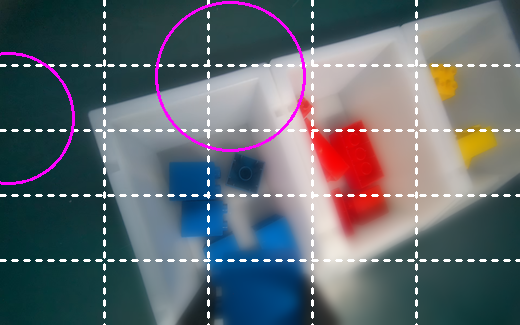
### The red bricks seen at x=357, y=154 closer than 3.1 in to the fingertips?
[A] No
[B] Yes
A

